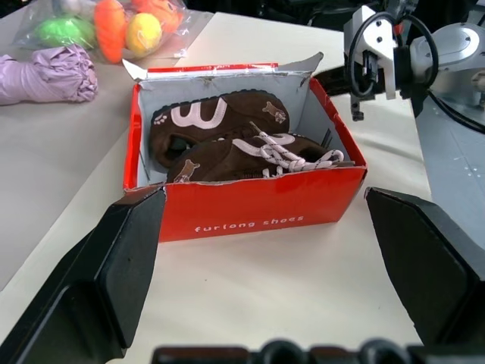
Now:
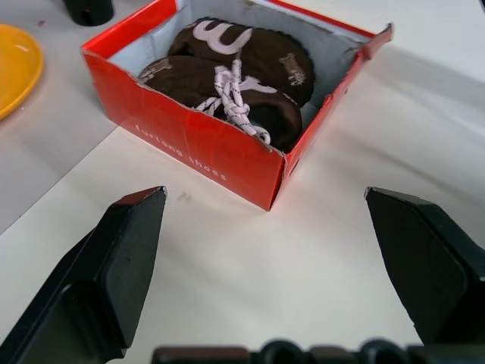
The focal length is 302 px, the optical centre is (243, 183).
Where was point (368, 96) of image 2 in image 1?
hidden
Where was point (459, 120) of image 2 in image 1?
[377, 179]
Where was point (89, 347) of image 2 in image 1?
on the gripper
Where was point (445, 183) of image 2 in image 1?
hidden
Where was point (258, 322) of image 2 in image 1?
out of view
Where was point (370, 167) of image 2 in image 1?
[308, 255]
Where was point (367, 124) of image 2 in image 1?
hidden
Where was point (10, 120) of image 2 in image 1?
out of view
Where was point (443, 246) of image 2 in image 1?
on the gripper
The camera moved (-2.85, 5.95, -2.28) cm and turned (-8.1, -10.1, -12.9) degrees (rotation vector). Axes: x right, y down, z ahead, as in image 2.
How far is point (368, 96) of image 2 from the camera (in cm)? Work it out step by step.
In image 1: hidden, so can't triangulate
Depth by eye ≈ 33.6 cm
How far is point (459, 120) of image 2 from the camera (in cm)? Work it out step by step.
In image 1: (377, 179)
Lens distortion: small
Without the rotation = (377, 179) rotated by (8.1, 10.1, 12.9) degrees = (450, 174)
Shift in y = 174 - 120 = 54 px
Pixels from centre = 174 - 183 = -9 px
Depth = (focal length * move down - pixels from centre * move ahead) / shift = (302 * 5.95 - (-9) * (-2.28)) / 54 = (1796.9 - 20.52) / 54 = 1776.38 / 54 = 32.9 cm
